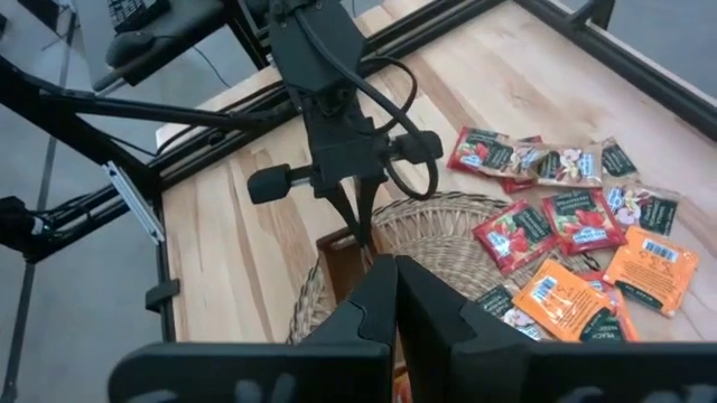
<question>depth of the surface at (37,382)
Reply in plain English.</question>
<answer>It's 158.3 cm away.</answer>
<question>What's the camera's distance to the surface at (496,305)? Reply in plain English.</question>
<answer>39.8 cm or so.</answer>
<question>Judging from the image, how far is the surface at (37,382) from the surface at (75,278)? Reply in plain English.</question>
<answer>Somewhere around 47.7 cm.</answer>
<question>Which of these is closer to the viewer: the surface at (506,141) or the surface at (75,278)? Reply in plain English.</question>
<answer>Closer: the surface at (506,141)</answer>
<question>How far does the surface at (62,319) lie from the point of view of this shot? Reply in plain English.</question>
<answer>The camera is 172.5 cm from the surface at (62,319).</answer>
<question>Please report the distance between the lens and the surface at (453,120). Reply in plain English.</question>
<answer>It's about 54.6 cm away.</answer>
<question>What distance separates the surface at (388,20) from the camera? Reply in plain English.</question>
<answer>About 70.9 cm.</answer>
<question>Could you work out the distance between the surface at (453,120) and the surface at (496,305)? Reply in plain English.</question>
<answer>The distance is about 28.0 cm.</answer>
